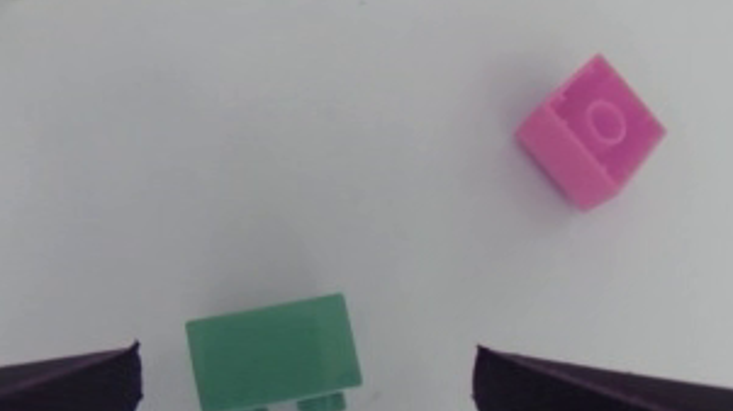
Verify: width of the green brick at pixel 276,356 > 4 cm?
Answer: No
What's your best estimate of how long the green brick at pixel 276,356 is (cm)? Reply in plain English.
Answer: It's about 3.1 cm long.
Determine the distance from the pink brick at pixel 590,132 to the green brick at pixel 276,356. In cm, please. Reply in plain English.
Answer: approx 10.1 cm
